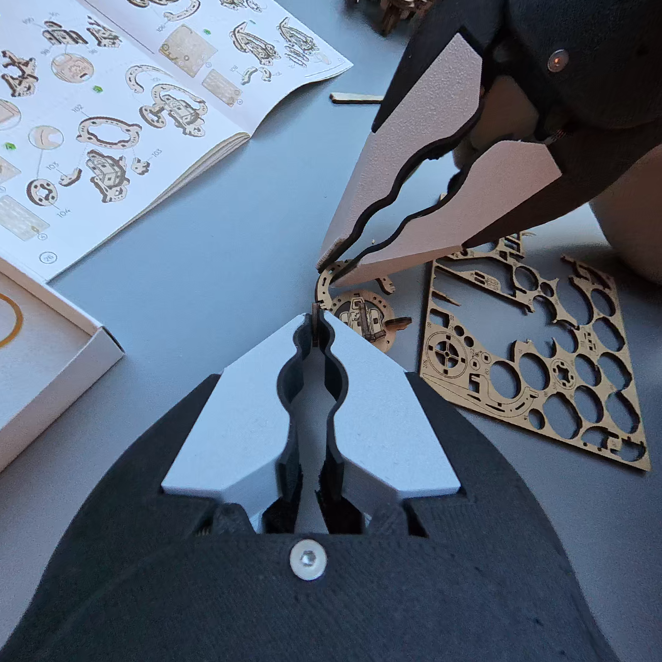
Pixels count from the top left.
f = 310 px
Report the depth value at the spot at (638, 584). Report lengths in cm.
Roughly 18.3 centimetres.
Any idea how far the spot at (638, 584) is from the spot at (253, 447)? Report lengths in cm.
I get 25.7 centimetres.
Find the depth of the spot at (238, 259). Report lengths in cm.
Close to 17.3 centimetres.
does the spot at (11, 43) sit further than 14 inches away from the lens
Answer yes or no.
No
